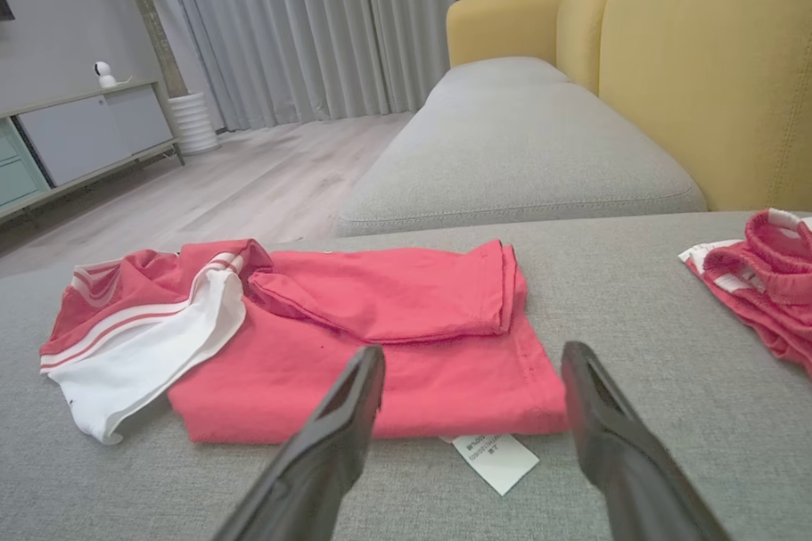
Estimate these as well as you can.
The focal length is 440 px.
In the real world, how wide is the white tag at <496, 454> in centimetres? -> 2.8
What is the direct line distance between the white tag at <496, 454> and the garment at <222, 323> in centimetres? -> 18.6
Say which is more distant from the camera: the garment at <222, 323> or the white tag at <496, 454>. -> garment
